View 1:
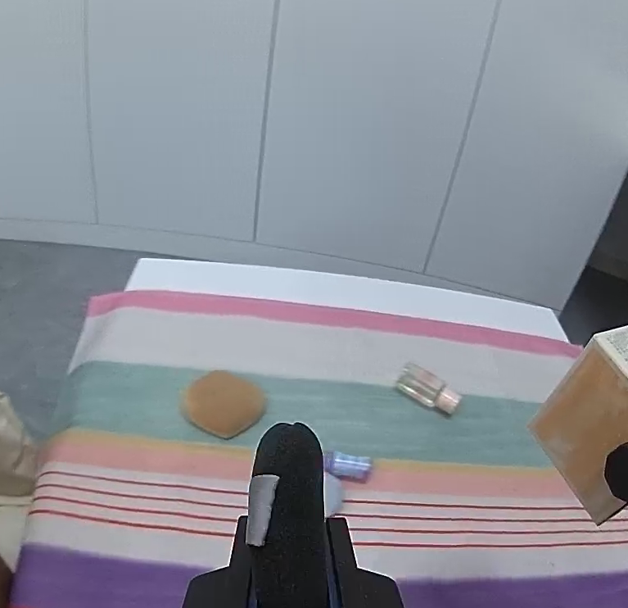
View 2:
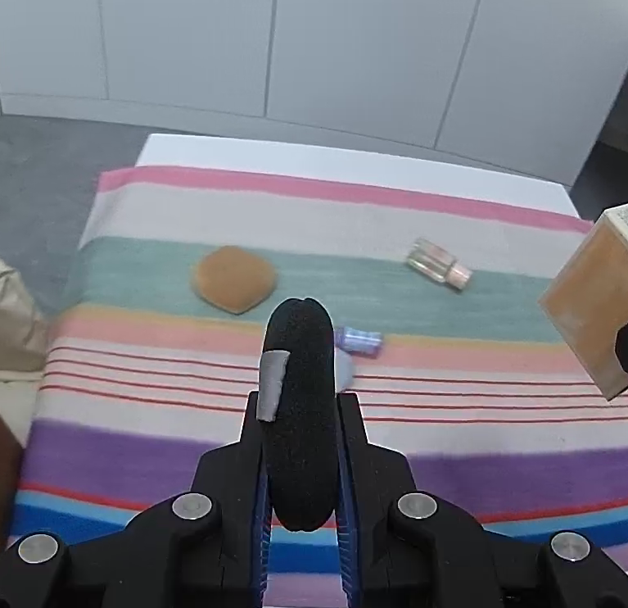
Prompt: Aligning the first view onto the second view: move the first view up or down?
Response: up

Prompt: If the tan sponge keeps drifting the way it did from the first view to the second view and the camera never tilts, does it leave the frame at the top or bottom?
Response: top

